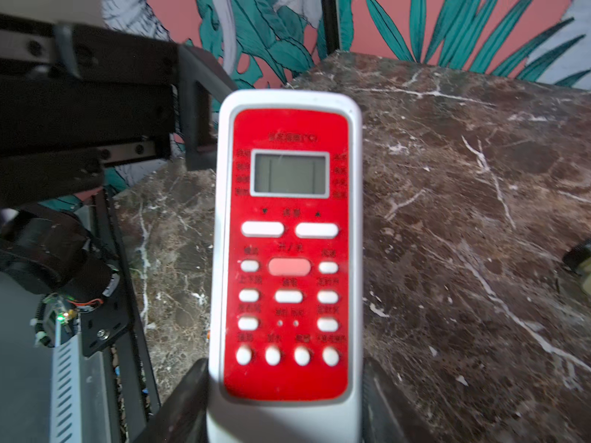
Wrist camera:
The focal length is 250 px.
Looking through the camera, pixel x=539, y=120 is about 388 mm away.
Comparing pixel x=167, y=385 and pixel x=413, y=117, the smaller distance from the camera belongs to pixel x=167, y=385.
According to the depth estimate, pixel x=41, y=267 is 274 mm from the camera.
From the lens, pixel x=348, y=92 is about 575 mm away.
